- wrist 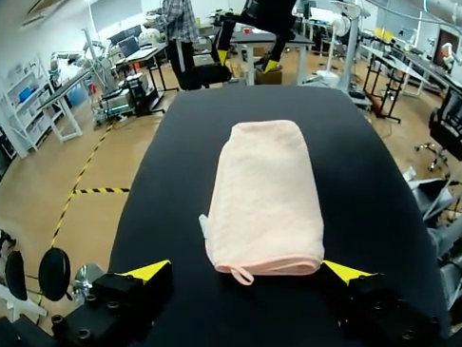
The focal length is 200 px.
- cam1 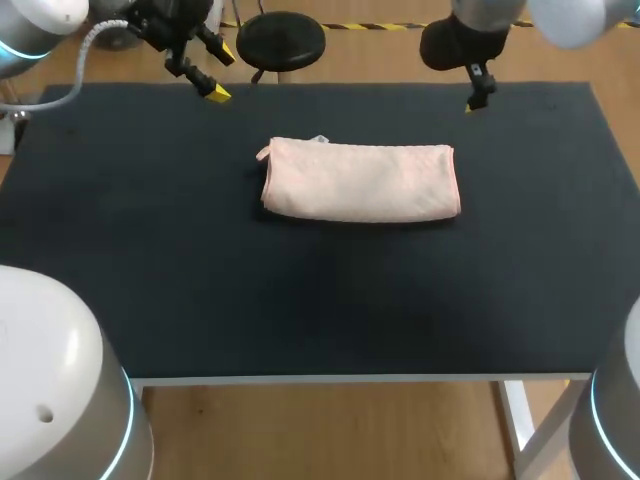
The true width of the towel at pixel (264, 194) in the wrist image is 7.6 inches.
